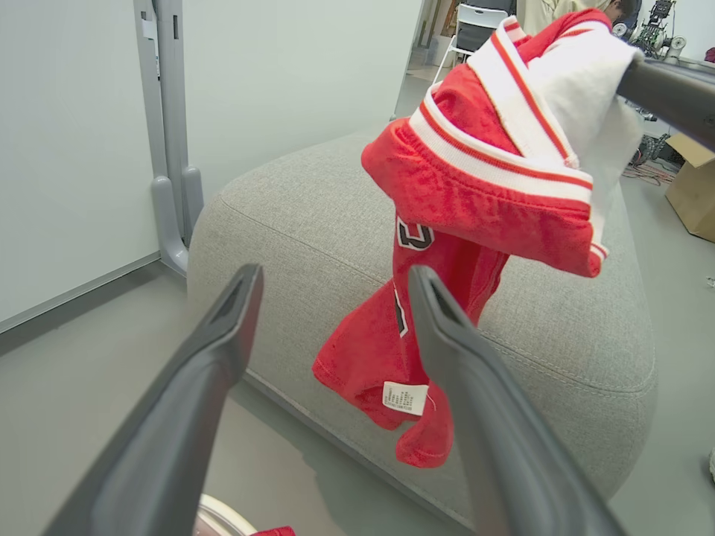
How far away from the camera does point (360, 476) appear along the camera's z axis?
52.8 cm

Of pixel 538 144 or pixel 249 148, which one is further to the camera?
pixel 249 148

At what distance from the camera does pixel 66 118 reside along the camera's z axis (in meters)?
0.460

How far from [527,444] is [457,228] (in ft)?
0.430

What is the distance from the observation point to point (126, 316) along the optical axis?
64.9cm

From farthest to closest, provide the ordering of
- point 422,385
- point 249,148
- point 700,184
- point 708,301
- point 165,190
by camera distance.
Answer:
point 700,184 > point 708,301 > point 249,148 > point 165,190 > point 422,385

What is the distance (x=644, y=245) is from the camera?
4.858 ft

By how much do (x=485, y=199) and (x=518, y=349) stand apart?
0.209m

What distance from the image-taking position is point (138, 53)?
508mm

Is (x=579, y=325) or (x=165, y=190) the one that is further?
(x=165, y=190)

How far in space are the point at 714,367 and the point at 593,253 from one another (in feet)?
3.631

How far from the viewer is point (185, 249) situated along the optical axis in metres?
0.723

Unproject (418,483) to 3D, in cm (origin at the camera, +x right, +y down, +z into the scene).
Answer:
(6.9, 24.2, 41.6)

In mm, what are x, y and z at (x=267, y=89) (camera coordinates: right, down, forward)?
(-199, -399, 777)

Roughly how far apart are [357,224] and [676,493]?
0.712 metres

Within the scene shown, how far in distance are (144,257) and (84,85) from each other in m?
0.329

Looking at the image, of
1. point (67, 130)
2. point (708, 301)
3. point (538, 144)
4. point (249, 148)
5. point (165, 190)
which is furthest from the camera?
point (708, 301)

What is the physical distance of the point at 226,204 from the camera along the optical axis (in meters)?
0.440

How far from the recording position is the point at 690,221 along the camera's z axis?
1.759 metres

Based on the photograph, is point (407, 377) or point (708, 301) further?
point (708, 301)

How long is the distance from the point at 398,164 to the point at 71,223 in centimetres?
58.8

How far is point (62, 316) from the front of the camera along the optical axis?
61.5cm

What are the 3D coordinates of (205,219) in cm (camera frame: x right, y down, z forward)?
(-19.4, -6.2, 44.8)
